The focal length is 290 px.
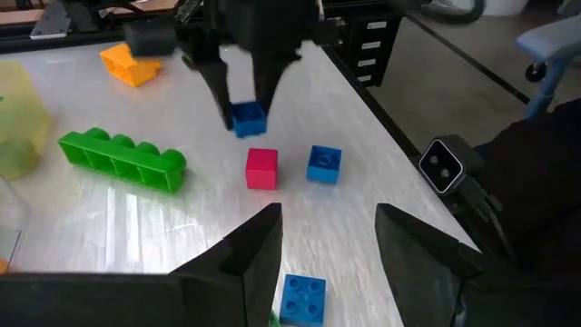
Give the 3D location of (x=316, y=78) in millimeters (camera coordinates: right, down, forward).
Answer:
(35, -131, 440)

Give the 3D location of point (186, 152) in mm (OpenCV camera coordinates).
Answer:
(-122, -16, 336)

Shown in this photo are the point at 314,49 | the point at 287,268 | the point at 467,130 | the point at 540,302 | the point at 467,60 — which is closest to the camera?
the point at 540,302

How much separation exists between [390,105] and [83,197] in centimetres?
167.6

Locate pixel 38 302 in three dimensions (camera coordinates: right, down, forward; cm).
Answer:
(-3.2, 1.7, 3.7)

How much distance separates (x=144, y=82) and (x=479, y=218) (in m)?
0.448

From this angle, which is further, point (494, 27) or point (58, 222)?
point (494, 27)

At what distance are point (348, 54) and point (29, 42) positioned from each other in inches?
22.72

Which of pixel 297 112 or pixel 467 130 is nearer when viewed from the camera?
pixel 297 112

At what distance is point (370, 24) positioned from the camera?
62.4 centimetres

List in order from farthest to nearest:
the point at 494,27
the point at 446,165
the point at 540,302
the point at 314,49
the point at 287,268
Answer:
the point at 494,27, the point at 314,49, the point at 446,165, the point at 287,268, the point at 540,302

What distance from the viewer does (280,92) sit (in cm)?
41.5

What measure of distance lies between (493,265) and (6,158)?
39.2 centimetres

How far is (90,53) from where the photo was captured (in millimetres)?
468

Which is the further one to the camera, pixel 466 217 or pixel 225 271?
pixel 466 217

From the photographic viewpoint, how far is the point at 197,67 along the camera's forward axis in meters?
0.238

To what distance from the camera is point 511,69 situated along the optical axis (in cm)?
204.5

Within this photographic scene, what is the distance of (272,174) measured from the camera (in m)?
0.286

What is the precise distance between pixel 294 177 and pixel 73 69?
0.386 meters

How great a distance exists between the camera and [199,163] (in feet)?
1.068

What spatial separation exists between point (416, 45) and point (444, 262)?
2.516 meters

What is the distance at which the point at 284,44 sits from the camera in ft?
0.678

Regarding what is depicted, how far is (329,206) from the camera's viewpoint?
0.294 metres
